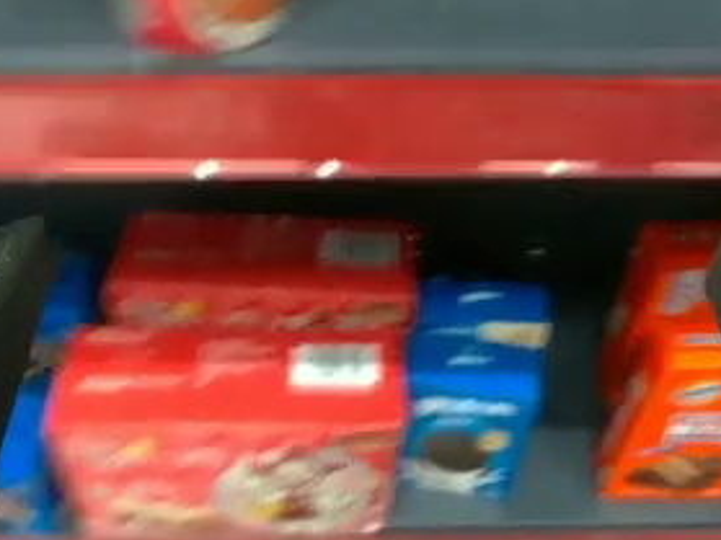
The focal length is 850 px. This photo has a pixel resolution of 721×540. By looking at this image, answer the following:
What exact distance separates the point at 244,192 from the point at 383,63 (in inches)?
15.36

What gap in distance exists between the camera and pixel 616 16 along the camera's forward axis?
39.6cm

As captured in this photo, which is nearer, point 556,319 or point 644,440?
point 644,440

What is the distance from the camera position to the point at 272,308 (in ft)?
2.09

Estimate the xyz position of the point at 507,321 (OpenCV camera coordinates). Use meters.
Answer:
(0.108, 0.039, 0.645)

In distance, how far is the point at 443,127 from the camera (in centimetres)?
36.5

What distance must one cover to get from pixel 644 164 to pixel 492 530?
385 millimetres

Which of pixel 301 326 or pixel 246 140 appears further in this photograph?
pixel 301 326

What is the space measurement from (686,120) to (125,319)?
425 mm

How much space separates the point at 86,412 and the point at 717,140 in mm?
404

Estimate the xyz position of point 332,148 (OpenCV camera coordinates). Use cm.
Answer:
(-1.3, -5.1, 36.5)

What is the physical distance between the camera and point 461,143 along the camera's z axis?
14.51 inches

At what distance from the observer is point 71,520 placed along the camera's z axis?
25.17 inches

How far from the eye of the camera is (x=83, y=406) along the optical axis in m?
0.56

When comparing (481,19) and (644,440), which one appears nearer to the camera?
(481,19)

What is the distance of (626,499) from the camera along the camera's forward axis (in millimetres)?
697

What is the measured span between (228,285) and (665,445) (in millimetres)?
344

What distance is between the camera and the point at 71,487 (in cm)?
59.6

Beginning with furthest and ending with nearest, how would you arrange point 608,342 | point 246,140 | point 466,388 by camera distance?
point 608,342, point 466,388, point 246,140

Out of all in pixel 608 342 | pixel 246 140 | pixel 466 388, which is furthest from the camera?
pixel 608 342

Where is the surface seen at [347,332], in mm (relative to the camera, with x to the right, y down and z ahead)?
(-11, 44, 611)

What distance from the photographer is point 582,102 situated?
366 mm

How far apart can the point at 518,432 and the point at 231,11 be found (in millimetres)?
395
